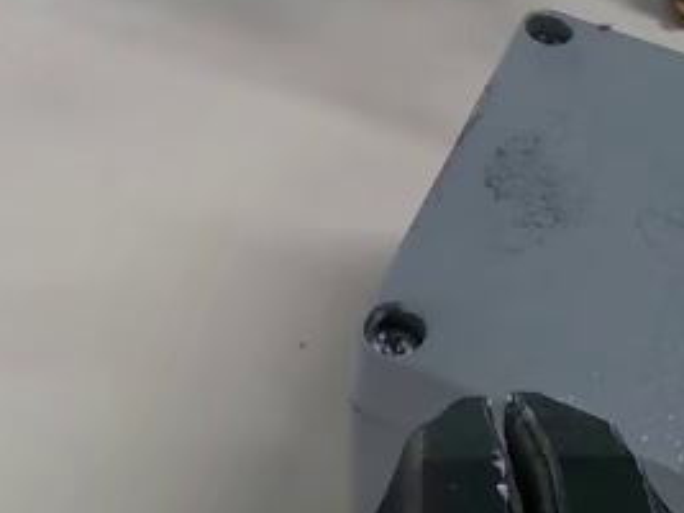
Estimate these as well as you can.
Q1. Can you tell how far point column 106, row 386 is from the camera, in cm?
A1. Roughly 17.1 cm.

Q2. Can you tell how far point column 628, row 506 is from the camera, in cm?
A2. Roughly 7.0 cm.

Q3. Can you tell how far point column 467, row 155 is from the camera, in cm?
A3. Roughly 13.4 cm.

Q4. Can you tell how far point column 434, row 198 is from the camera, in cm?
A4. Roughly 13.0 cm.

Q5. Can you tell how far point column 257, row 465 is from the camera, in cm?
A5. Roughly 16.2 cm.

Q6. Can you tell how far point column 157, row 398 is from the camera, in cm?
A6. Roughly 17.0 cm.

